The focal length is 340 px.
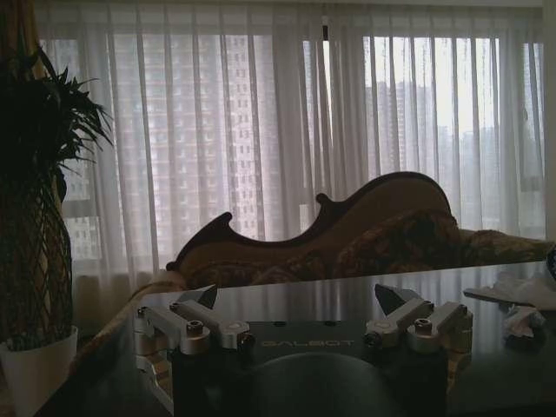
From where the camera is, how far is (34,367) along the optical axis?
1559 millimetres

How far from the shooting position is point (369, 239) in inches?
70.37

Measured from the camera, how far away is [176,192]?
2.440 meters

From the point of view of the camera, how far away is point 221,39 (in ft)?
7.993

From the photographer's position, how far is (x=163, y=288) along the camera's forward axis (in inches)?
59.46

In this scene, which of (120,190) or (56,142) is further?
(120,190)

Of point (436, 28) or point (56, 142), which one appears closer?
point (56, 142)

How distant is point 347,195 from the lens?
8.476 feet

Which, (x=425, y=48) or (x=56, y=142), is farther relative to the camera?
(x=425, y=48)

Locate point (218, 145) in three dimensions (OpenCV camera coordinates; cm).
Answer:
(-43.5, -47.9, 246.8)

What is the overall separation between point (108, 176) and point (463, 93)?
9.183ft

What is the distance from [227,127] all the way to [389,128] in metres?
1.257

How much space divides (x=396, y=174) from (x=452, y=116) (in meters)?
1.127

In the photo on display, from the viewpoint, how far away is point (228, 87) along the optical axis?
8.077 feet

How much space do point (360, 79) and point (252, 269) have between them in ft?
5.802

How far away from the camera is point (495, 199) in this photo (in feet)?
9.193

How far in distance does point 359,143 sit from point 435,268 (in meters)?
1.256

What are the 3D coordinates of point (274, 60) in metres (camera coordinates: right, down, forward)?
(-0.028, -1.109, 2.499)

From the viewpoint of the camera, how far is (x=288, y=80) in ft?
8.277

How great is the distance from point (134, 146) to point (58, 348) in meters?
1.356

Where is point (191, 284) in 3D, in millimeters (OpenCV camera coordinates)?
(-416, 346, 1630)
